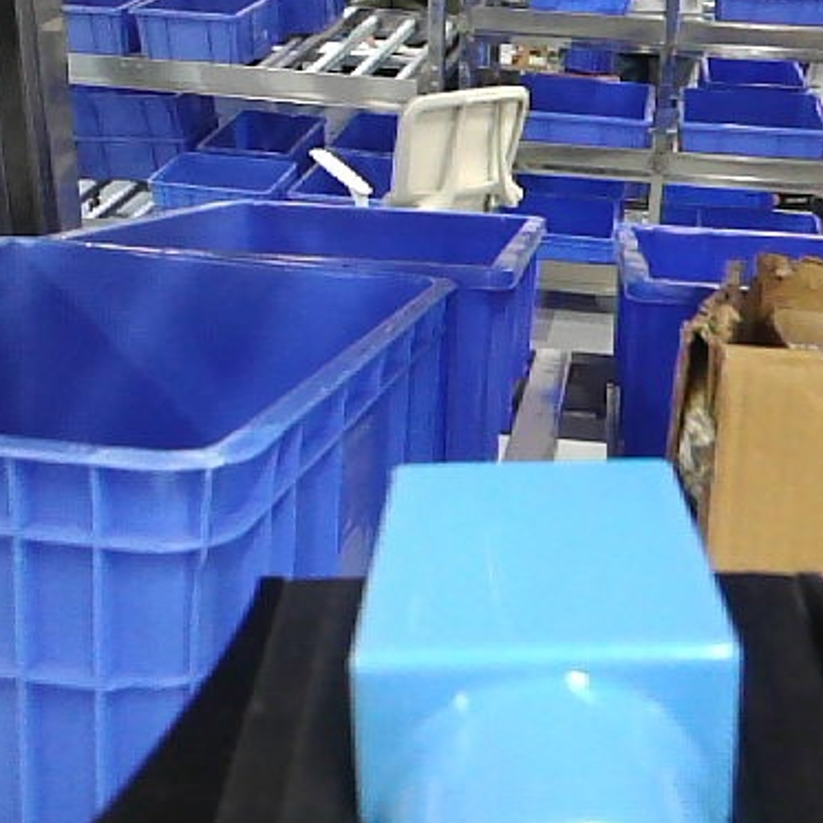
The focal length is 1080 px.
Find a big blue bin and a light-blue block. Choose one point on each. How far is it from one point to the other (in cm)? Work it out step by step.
Big blue bin: at (347, 234), depth ≈ 116.4 cm
Light-blue block: at (548, 658), depth ≈ 8.6 cm
Offset across the image ≈ 26.1 cm
Depth offset = 116.4 - 8.6 = 107.8 cm
Straight-line distance = √(offset across the image² + depth offset²) = √(26.1² + 107.8²) = 110.9 cm
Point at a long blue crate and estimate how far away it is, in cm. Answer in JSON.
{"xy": [67, 484], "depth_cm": 33.1}
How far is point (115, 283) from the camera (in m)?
0.74
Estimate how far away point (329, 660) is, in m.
0.10
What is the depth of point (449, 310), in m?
0.73
